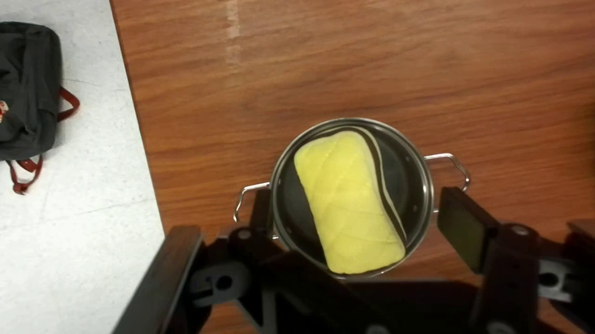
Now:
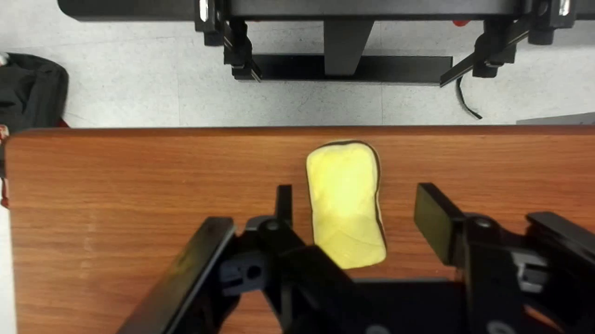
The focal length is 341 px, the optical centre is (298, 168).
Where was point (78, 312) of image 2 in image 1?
[239, 143]
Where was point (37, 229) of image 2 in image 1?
[168, 48]
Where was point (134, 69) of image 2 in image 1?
hidden
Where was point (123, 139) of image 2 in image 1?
out of view
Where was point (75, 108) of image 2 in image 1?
[74, 72]
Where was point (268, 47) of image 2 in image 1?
out of view
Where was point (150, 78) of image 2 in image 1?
hidden
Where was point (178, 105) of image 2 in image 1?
hidden
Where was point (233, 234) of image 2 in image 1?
on the gripper
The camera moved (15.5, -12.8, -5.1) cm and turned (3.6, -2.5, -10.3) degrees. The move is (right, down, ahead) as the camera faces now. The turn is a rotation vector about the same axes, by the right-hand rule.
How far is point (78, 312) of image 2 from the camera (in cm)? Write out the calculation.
Same point in image 1: (239, 143)
Lens distortion: small
Corrected for the turn = (239, 143) rotated by (-3.6, 2.5, 10.3) degrees = (258, 156)
Disparity in x = 258 − 78 = 180 px
Pixels from centre = 258 − 298 = -40 px
Depth = (focal length × move right − pixels from centre × move ahead) / disparity = (341 × 15.5 − (-40) × (-5.1)) / 180 = (5285.5 − 204) / 180 = 5081.5 / 180 = 28.2 cm
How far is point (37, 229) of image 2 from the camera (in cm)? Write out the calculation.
Same point in image 1: (168, 48)
Lens distortion: small
Corrected for the turn = (168, 48) rotated by (-3.6, 2.5, 10.3) degrees = (208, 54)
Disparity in y = 54 − 229 = -175 px
Pixels from centre = 54 − 168 = -114 px
Depth = (focal length × move down − pixels from centre × move ahead) / disparity = (341 × (-12.8) − (-114) × (-5.1)) / (-175) = (-4364.8 − 581.4) / (-175) = -4946.2 / (-175) = 28.3 cm
